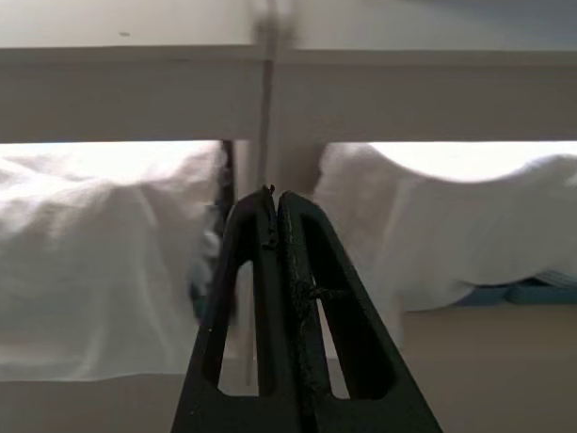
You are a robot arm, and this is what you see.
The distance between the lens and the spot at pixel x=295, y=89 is 0.546 metres.
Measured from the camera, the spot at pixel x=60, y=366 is 0.826 metres away.
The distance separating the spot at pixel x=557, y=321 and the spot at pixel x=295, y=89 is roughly 0.635 metres.
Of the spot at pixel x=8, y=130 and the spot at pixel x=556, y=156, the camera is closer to the spot at pixel x=8, y=130.
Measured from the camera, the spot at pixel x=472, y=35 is 0.548 metres away.
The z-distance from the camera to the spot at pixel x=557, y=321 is 0.962 metres.
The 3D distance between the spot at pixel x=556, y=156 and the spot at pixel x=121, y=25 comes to 0.585 metres.
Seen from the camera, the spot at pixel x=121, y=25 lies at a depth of 0.513 metres.
